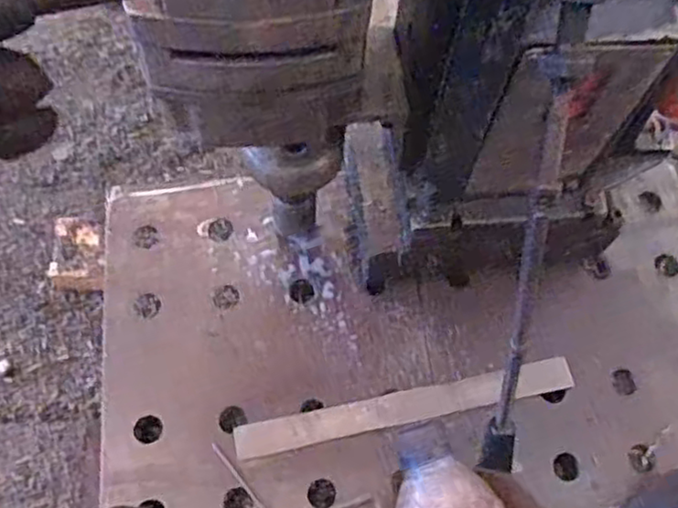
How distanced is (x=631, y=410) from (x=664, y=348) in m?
0.077

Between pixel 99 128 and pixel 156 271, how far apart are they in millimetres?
267

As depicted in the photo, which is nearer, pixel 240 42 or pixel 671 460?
pixel 240 42

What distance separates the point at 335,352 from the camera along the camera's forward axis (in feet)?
2.194

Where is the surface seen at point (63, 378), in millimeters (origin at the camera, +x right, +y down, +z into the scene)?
(-291, 134, 749)

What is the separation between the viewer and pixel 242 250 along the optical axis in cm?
71.5

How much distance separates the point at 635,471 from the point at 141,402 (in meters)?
0.462

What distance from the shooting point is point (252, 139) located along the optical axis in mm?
454

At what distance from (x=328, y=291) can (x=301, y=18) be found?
14.52 inches

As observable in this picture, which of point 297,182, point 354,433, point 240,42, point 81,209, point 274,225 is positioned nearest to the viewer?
point 240,42

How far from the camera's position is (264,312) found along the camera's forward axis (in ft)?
2.256

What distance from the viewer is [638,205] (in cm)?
73.9

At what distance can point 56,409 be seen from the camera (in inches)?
28.91

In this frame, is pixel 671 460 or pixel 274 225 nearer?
pixel 671 460

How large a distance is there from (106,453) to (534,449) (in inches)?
15.41

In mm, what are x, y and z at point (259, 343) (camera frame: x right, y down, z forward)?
(-76, 88, 674)

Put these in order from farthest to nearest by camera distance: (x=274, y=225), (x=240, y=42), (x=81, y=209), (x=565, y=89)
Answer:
(x=81, y=209)
(x=274, y=225)
(x=565, y=89)
(x=240, y=42)

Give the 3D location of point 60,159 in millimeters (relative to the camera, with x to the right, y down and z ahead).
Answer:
(-330, -111, 860)

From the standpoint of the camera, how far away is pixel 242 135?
0.449 m

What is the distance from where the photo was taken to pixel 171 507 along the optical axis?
0.603 m

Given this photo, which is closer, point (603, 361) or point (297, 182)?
point (297, 182)

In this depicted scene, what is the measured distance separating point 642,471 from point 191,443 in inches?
16.38

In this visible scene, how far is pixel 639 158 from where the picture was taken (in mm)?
637
